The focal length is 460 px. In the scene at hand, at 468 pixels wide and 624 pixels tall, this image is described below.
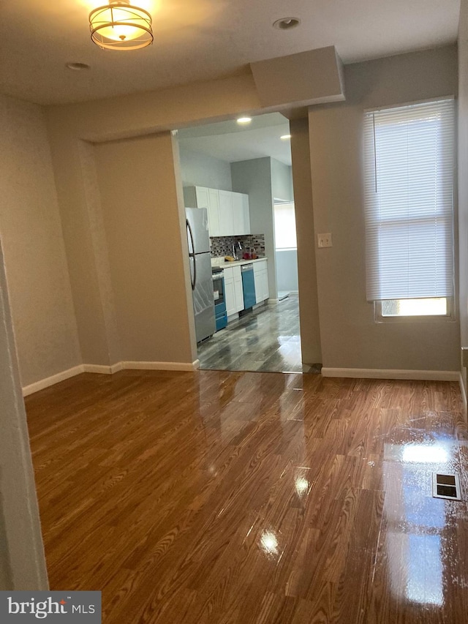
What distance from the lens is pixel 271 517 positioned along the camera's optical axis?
208 cm

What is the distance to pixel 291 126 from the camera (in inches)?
160

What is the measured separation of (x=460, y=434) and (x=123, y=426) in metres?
2.20

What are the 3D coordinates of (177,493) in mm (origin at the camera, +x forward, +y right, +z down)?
(2340, -290, 927)

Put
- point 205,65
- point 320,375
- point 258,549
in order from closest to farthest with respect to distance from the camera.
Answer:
1. point 258,549
2. point 205,65
3. point 320,375

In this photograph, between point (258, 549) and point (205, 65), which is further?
point (205, 65)

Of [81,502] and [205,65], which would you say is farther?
[205,65]

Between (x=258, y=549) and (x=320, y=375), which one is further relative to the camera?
(x=320, y=375)

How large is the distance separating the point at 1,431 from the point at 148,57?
3.21 m

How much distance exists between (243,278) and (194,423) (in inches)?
167

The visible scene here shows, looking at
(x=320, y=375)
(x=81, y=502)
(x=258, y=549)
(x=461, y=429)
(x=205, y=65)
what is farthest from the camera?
(x=320, y=375)

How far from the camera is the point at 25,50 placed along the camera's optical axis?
2.96 metres

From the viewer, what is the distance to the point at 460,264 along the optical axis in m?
3.27

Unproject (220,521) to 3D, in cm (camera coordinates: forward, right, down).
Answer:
(208, -6, 95)

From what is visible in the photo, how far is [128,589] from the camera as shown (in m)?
1.71

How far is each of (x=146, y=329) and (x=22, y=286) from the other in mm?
1222

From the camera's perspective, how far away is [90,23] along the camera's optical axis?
2.38 m

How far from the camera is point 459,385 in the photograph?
348 centimetres

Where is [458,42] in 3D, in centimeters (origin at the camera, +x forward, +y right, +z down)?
(314, 154, -185)

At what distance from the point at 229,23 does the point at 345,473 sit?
2.67 metres

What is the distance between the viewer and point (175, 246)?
14.4 feet

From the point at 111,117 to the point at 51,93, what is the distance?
51 cm

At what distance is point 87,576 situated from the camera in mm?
1798
